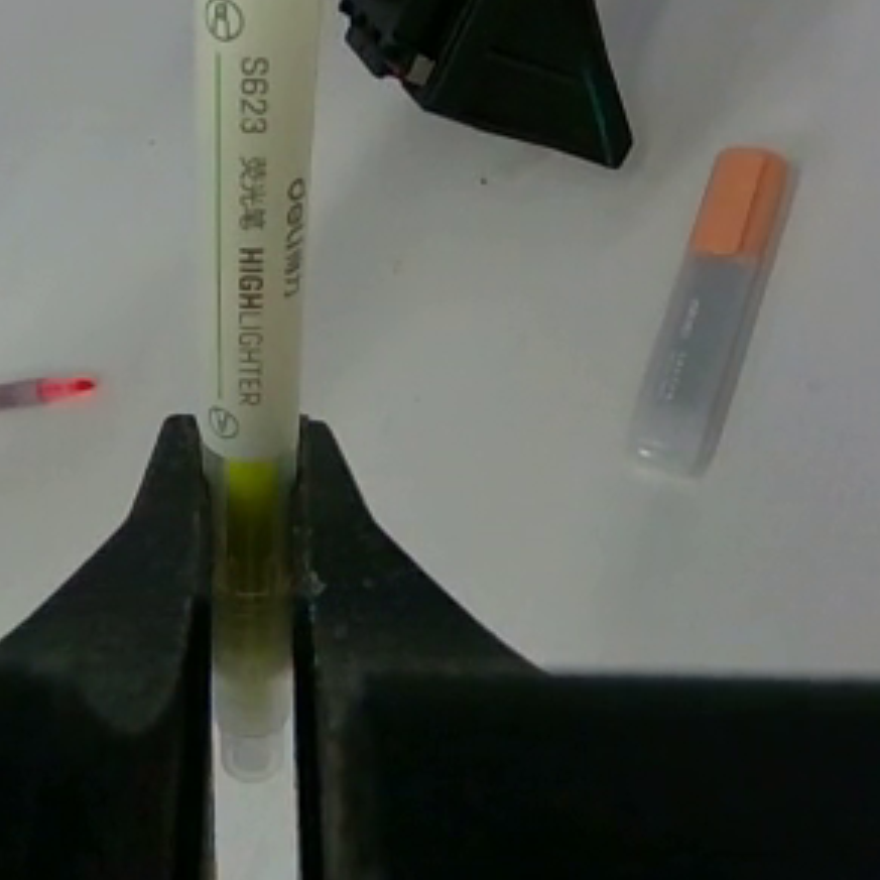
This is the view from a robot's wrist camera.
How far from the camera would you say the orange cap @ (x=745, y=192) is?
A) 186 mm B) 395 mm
B
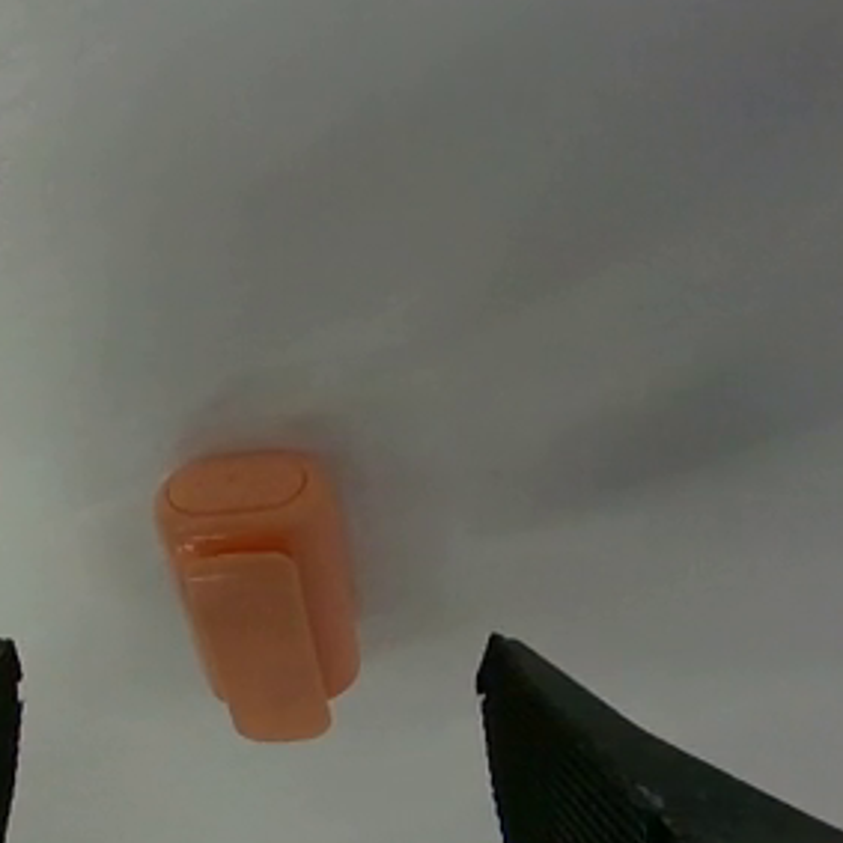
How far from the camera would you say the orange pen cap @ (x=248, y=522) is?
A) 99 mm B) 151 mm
B
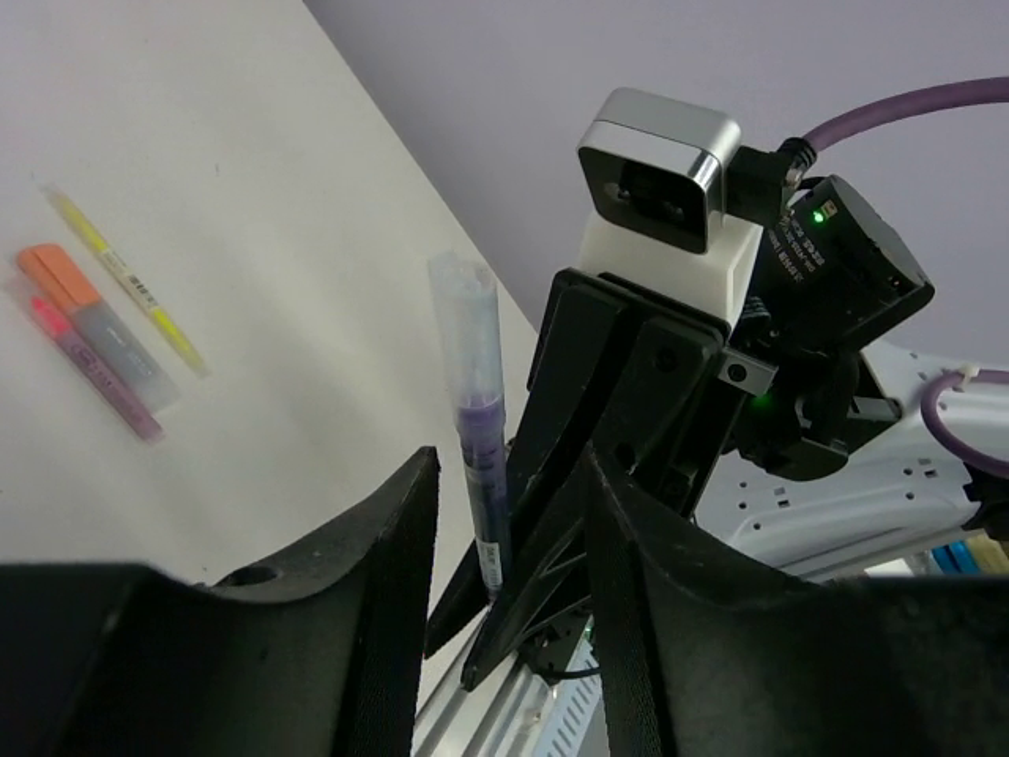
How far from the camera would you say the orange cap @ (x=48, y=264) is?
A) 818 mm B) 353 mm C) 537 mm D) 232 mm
B
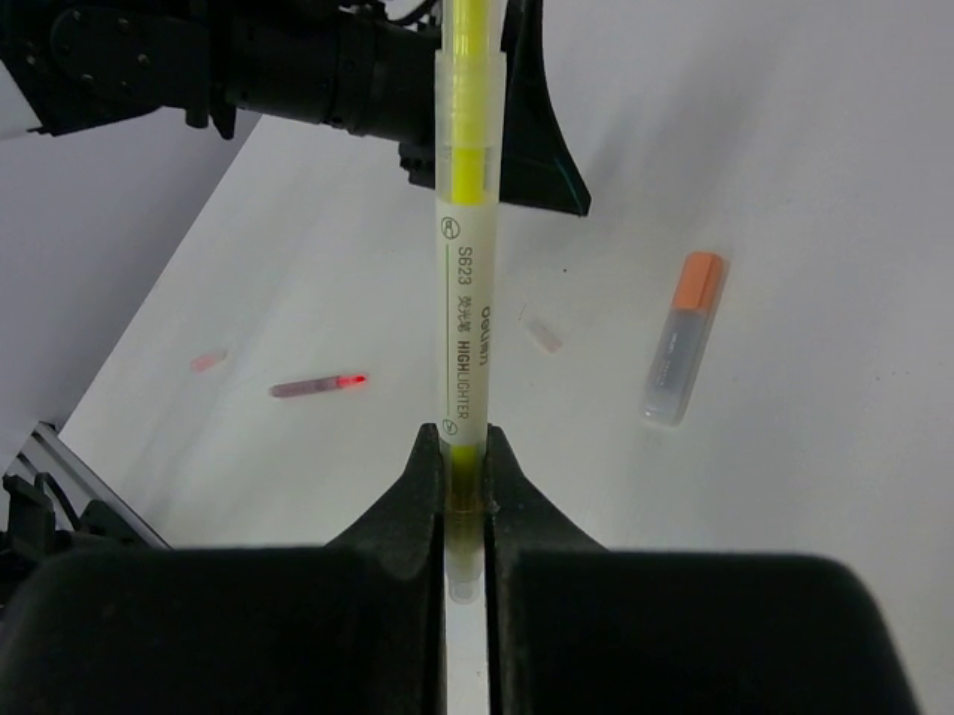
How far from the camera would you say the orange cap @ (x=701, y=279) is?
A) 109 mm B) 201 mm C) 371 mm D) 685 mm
C
